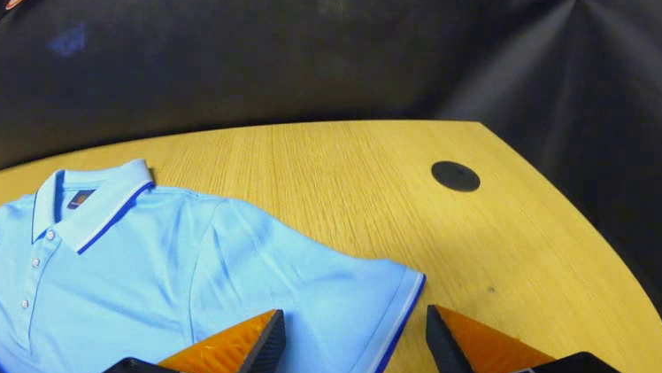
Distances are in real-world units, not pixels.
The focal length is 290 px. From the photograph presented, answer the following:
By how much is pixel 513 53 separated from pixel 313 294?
20.00 inches

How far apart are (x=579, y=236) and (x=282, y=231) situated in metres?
0.301

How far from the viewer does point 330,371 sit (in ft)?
0.399

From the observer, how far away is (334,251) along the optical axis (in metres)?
0.194

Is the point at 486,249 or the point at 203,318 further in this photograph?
the point at 486,249

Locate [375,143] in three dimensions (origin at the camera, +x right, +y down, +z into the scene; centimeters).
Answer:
(5.1, -5.6, 32.2)

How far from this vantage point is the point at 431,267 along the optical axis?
0.189 metres

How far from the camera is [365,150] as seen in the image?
31.0 centimetres

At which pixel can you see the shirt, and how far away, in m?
[145,283], 0.150 m

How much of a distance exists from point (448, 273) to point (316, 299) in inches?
3.85

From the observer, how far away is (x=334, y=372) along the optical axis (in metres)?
0.121

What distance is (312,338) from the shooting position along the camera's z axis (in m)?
0.138

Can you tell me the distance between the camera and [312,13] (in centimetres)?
25.9

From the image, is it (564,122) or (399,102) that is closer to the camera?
(399,102)

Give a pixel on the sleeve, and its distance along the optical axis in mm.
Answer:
(340, 329), 143 mm

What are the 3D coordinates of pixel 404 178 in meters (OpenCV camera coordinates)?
(0.073, -0.009, 0.273)

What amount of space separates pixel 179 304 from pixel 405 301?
0.479 ft

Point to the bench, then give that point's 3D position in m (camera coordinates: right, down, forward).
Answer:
(340, 169), at (0.009, -0.019, 0.278)

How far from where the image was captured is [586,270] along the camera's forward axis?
17.5 centimetres

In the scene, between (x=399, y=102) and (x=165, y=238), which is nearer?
(x=165, y=238)
